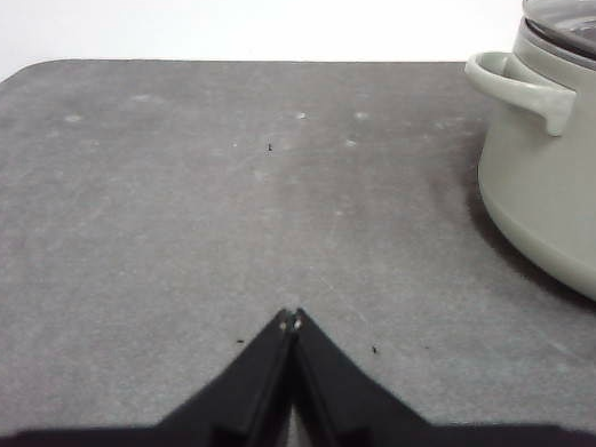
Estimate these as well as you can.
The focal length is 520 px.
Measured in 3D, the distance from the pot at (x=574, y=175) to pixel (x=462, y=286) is 9.1 cm.
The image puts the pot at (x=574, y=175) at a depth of 27.0 cm.
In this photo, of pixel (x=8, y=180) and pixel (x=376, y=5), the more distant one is pixel (x=376, y=5).
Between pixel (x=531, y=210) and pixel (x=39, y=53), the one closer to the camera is pixel (x=531, y=210).
